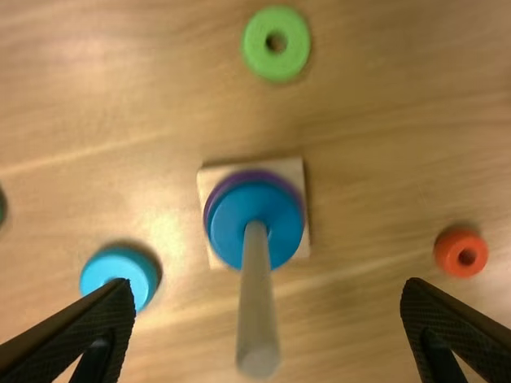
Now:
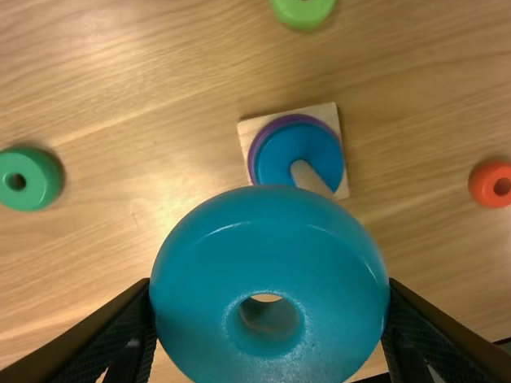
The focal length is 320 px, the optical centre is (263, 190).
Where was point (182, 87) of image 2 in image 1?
[144, 127]
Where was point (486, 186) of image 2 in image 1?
[451, 255]
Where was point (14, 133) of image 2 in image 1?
out of view
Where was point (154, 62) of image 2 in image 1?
[116, 99]
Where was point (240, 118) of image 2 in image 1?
[202, 164]
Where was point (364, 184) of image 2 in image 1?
[327, 242]
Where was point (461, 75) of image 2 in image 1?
[431, 140]
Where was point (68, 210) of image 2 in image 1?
[7, 245]
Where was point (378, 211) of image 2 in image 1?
[341, 270]
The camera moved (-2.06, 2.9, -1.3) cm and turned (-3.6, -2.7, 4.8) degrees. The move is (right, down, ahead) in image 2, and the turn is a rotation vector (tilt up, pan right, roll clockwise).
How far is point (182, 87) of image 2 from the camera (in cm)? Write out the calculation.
Same point in image 1: (144, 127)
Lens distortion: small
Without the rotation = (144, 127) rotated by (3.6, 2.7, -4.8) degrees = (154, 117)
Shift in y = 117 - 87 = 30 px
Pixels from centre = 117 - 190 = -73 px
Depth = (focal length · move down - pixels from centre · move ahead) / shift = (320 · 2.9 - (-73) · (-1.3)) / 30 = (928 - 94.9) / 30 = 833.1 / 30 = 27.8 cm
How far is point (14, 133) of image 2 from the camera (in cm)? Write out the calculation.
Same point in image 1: out of view, so can't triangulate
Estimated depth ≈ 28.0 cm
